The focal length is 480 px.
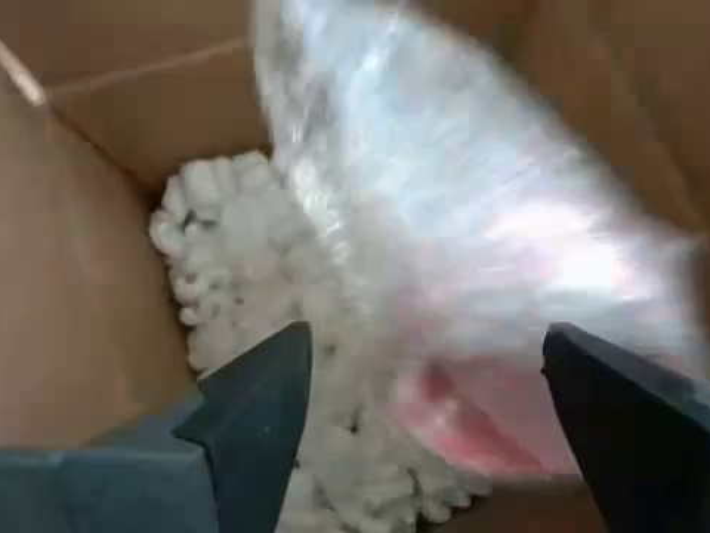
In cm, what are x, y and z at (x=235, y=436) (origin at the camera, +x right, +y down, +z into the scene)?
(-1.6, 2.3, 6.7)

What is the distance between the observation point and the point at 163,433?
2.46 inches

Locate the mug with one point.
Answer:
(500, 282)

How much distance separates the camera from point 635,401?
7.0 centimetres

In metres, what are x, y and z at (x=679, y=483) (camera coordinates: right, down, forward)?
(0.044, 0.029, 0.060)

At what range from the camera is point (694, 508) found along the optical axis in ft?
0.19

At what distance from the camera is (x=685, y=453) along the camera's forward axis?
0.194 ft

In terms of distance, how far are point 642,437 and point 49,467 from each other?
0.07 m

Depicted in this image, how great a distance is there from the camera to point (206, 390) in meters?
0.07

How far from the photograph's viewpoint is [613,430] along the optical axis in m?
0.07

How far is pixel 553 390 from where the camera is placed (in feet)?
0.32

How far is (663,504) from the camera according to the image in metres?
0.06
